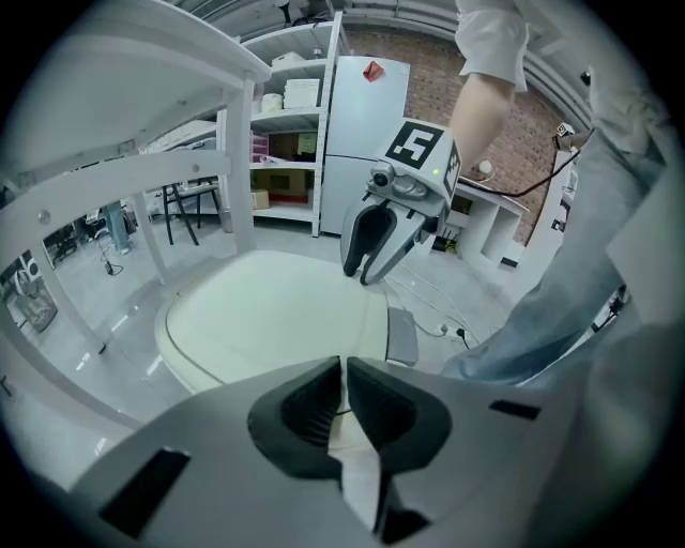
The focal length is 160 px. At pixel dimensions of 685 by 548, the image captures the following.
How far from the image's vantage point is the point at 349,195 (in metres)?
1.25

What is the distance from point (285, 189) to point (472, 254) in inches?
88.28

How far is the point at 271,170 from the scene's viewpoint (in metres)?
1.65

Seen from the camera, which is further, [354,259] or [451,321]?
[451,321]

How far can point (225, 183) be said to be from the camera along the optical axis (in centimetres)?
125.7

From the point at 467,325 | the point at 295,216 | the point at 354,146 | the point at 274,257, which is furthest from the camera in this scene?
the point at 295,216

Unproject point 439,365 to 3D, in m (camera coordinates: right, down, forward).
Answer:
(0.396, 0.360, 0.540)

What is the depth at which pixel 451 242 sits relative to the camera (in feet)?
5.73

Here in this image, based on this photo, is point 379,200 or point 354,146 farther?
point 354,146

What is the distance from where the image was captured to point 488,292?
102.1cm

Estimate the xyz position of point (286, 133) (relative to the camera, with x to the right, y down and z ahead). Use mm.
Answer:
(-618, -1632, 1429)

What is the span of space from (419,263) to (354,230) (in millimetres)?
1234

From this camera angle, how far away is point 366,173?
1129mm

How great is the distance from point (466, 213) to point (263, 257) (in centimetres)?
222.4

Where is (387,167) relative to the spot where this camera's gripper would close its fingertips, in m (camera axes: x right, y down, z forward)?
(0.045, -0.176, 0.048)

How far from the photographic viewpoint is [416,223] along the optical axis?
16.1 cm

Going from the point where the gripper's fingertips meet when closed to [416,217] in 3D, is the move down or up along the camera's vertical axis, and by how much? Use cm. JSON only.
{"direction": "up", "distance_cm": 11.8}

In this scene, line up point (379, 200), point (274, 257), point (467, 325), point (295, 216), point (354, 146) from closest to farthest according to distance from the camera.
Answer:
point (379, 200), point (274, 257), point (467, 325), point (354, 146), point (295, 216)

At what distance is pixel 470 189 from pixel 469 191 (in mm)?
14

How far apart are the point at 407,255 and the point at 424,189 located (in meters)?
1.32

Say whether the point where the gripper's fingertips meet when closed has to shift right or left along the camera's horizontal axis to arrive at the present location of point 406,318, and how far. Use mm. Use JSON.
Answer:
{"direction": "right", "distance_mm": 61}

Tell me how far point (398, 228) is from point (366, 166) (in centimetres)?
123.3

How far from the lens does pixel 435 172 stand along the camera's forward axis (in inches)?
4.93

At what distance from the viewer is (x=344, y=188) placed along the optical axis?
122.4 cm

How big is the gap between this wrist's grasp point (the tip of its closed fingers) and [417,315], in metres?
0.78

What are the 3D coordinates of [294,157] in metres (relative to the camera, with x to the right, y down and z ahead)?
(-0.374, -0.970, 1.121)
